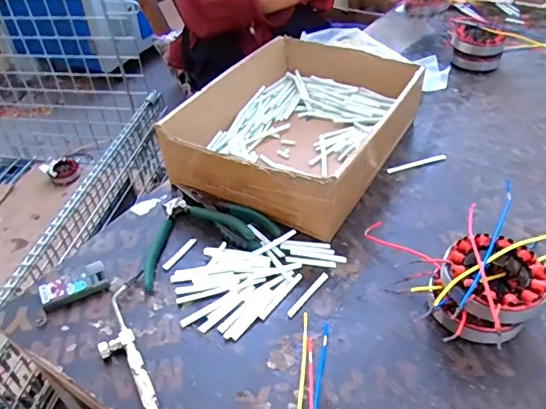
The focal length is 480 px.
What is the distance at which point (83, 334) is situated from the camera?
1.507ft

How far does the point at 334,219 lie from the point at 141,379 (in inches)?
10.13

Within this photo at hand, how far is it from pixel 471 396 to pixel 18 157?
5.091 feet

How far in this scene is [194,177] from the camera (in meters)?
0.59

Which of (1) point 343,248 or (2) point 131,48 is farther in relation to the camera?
(2) point 131,48

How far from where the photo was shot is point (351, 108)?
726 millimetres

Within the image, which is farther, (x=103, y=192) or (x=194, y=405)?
(x=103, y=192)

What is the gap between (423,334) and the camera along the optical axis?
1.465ft

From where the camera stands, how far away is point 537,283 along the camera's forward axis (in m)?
0.41

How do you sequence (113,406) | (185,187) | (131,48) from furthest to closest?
(131,48)
(185,187)
(113,406)

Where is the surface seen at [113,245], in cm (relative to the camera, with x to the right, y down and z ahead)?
(-18.1, 4.6, 54.1)

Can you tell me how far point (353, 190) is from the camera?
0.55 m

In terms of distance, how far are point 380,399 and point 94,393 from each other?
0.24 m

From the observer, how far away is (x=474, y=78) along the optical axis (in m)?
0.82

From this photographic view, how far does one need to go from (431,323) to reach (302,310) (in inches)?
4.82

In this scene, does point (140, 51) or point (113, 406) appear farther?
point (140, 51)

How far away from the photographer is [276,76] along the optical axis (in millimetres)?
760

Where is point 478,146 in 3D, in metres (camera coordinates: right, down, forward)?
(0.292, -0.082, 0.678)

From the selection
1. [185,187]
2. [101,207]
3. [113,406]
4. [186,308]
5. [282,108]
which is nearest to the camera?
[113,406]

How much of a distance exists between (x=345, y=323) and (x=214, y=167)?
9.14 inches

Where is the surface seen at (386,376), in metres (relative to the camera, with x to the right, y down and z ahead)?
(0.099, 0.151, 0.416)

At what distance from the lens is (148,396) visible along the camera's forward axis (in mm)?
401

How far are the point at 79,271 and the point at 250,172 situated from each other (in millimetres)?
210
